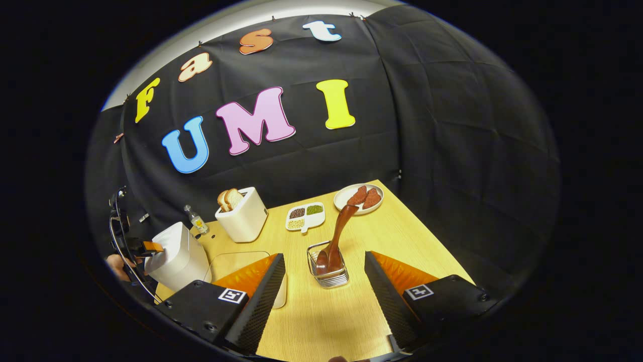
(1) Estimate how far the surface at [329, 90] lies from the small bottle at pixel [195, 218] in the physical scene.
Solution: Around 1.012 m
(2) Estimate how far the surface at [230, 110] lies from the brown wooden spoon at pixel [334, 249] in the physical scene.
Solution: Around 0.823 m
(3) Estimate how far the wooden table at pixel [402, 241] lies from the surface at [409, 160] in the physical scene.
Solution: Around 0.603 m
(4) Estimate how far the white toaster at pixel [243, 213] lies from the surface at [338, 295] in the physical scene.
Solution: Around 0.439 m
